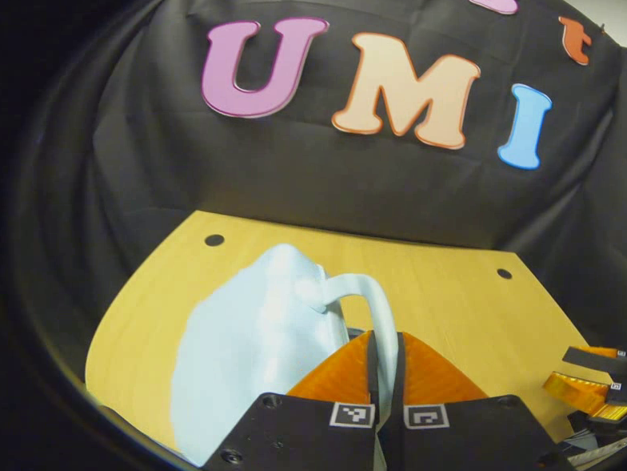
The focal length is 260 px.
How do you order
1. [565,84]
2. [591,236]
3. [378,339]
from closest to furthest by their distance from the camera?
[378,339]
[565,84]
[591,236]

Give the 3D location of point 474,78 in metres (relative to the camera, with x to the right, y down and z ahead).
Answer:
(0.357, -0.448, 0.424)

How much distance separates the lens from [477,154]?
542 mm

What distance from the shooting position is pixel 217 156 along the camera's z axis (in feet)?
2.065

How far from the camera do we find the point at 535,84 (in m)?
0.381

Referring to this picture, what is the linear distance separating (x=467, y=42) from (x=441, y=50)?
8.3 cm

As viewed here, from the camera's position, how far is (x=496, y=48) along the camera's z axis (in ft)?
1.155

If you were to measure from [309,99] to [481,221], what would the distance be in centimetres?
63.4

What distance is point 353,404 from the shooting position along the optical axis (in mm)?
68

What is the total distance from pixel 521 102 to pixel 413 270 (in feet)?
2.029

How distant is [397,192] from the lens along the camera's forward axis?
2.103ft

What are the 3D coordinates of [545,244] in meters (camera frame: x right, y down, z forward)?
(0.833, 0.047, 0.654)

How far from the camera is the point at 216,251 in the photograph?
2.038 feet

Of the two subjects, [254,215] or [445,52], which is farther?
[254,215]

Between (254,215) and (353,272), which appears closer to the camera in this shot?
(353,272)

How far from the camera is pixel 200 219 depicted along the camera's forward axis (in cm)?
73.8

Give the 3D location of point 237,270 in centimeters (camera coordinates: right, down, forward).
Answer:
(-18.1, 8.9, 57.3)

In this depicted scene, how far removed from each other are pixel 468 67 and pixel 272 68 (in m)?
0.472

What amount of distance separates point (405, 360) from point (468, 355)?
1.388 ft

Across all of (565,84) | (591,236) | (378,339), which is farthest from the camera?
(591,236)

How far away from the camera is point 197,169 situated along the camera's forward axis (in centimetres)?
65.8

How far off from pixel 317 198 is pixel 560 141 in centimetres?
78.7
